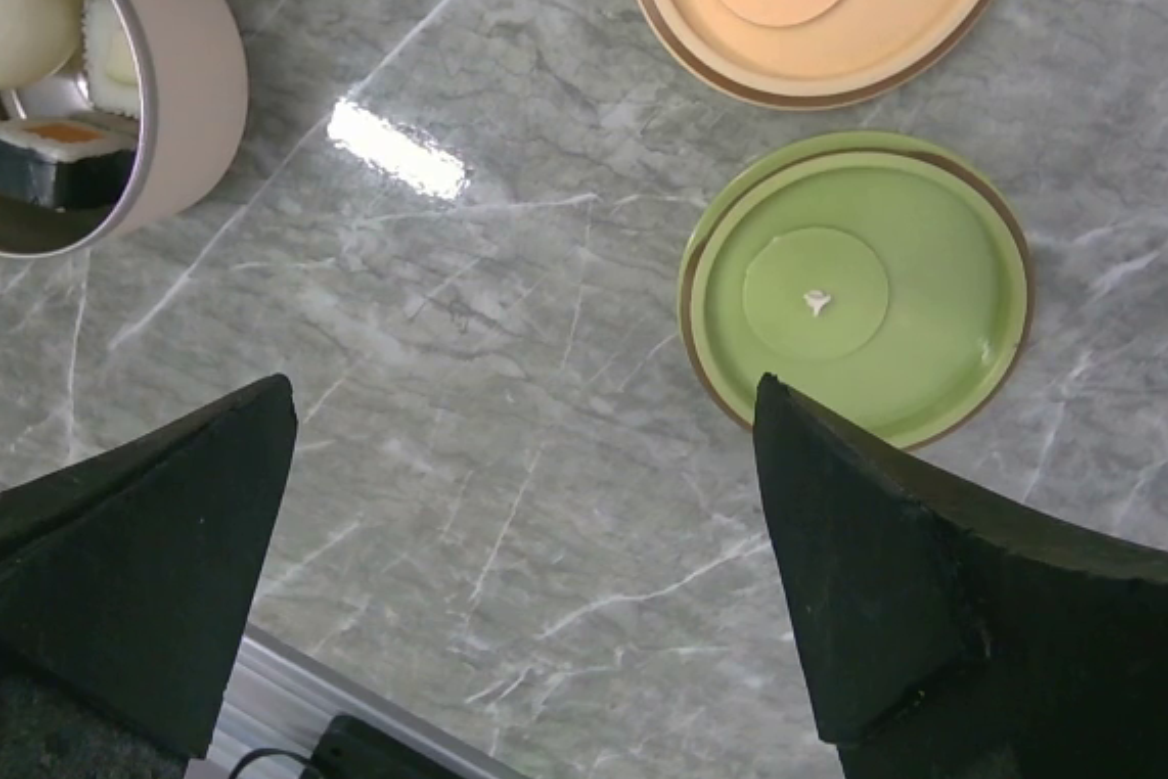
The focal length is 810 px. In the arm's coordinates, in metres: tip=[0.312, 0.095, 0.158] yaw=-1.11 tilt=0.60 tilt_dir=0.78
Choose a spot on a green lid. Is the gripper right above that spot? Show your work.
Green lid: at (862, 277)
Spot straight below the gripper: (623, 227)
Offset right in the image ≈ 0.081 m
Offset up in the image ≈ -0.010 m
Image right, in the arm's axes = (cos(yaw), sin(yaw)) = (cos(-1.11), sin(-1.11)) = (0.445, -0.896)
Image up, in the arm's axes = (-sin(yaw), cos(yaw)) = (0.896, 0.445)
Move = offset right · image right + offset up · image up = 0.081 · (0.445, -0.896) + (-0.010) · (0.896, 0.445) = (0.027, -0.077) m
Goal = tip + move = (0.312, 0.095) + (0.027, -0.077) = (0.339, 0.018) m
Length of the move = √(0.027² + (-0.077)²) = 0.082 m
Lined up (within 0.02 m)? 0.082 ≥ 0.02, so no
